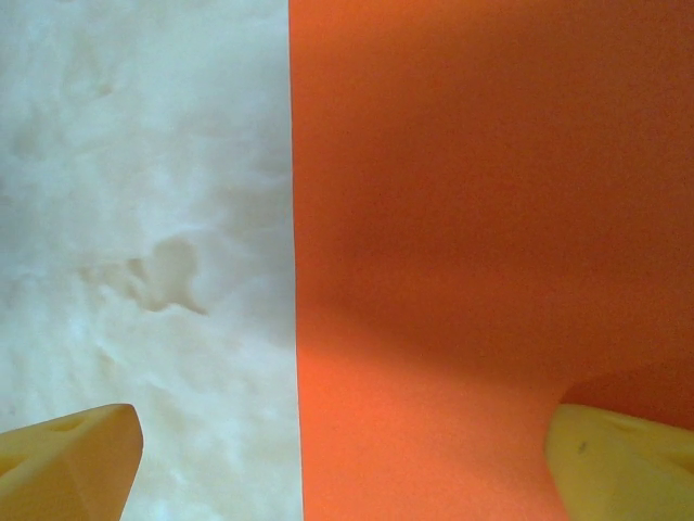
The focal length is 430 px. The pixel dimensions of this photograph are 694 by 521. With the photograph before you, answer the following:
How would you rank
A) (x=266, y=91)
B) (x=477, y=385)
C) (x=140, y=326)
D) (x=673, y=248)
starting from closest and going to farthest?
(x=673, y=248)
(x=477, y=385)
(x=266, y=91)
(x=140, y=326)

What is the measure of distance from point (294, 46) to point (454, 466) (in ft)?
0.389

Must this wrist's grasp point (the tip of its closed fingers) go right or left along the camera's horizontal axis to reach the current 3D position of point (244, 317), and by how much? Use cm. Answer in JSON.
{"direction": "left", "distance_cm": 3.3}

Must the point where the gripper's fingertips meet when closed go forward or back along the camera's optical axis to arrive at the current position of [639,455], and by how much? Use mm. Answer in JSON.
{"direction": "back", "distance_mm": 24}

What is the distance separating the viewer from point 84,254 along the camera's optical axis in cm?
18.1

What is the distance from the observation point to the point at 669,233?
0.079m

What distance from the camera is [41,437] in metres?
0.074

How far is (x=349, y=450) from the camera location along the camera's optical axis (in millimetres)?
120

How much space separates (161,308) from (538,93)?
0.455 ft

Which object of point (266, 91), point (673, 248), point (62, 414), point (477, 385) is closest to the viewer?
point (673, 248)

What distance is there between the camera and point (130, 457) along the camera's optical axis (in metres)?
0.091

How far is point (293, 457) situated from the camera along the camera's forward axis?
131 millimetres

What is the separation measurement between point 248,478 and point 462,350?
8.9 centimetres

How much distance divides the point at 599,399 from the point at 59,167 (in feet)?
0.706

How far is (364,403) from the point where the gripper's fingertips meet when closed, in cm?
2.3

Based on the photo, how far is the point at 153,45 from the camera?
14.7 cm

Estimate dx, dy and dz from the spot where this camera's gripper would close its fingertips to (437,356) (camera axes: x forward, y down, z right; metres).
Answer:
(0.011, -0.013, 0.021)

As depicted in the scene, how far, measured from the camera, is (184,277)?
149 millimetres

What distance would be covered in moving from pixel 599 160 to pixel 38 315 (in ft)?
0.784

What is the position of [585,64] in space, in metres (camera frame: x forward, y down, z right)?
(0.084, -0.040, 0.047)

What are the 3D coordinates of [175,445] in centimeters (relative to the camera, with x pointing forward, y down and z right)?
(16.0, 6.8, -6.5)

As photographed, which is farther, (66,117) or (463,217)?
(66,117)

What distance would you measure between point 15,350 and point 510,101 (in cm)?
25.8

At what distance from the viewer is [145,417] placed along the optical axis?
6.62 inches

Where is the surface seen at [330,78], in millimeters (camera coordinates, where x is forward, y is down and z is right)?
(113, -50, -5)

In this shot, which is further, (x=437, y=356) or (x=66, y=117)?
(x=66, y=117)
